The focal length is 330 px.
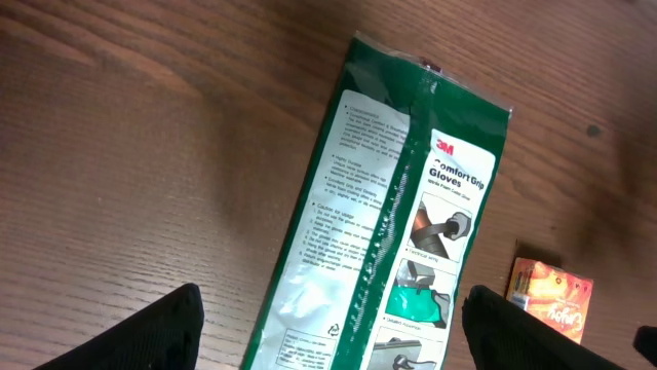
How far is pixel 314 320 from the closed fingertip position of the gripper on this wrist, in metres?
0.126

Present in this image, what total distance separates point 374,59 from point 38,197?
0.733 feet

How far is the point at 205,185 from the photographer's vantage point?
0.207 meters

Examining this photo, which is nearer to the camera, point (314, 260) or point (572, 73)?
point (314, 260)

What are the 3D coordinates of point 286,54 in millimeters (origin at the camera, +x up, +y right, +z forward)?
(88, -29, 223)

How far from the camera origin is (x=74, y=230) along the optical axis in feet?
0.617

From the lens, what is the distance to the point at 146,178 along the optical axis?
0.198 meters

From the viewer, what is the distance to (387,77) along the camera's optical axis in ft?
0.780

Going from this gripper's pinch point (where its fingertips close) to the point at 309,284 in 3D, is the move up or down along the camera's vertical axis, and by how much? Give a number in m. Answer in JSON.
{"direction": "down", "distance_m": 0.028}

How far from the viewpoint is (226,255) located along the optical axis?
0.686 feet

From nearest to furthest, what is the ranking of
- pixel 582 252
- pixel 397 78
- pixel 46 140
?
pixel 46 140 < pixel 397 78 < pixel 582 252

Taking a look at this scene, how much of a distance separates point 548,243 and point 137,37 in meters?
0.338

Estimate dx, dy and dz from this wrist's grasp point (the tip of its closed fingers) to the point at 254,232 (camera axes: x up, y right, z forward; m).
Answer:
(0.004, -0.048, 0.119)

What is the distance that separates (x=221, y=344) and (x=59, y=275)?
3.93 inches

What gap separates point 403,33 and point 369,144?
92 mm

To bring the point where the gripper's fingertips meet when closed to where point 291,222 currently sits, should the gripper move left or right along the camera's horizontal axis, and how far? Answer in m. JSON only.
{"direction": "left", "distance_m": 0.025}

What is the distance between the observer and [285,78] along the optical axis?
8.75 inches

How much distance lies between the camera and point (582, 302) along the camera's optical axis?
254 mm

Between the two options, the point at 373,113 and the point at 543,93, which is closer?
the point at 373,113

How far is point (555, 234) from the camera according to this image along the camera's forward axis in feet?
0.912

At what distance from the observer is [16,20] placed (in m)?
0.184

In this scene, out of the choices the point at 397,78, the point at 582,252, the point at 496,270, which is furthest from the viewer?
the point at 582,252

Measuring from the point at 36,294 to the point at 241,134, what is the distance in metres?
0.144

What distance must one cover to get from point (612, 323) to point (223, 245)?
33.8cm

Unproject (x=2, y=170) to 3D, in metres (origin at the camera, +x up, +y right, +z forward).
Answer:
(0.009, -0.179, 0.180)

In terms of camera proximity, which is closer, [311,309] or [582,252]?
[311,309]

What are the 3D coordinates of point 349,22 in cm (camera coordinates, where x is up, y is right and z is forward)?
(11.6, 1.4, 23.5)
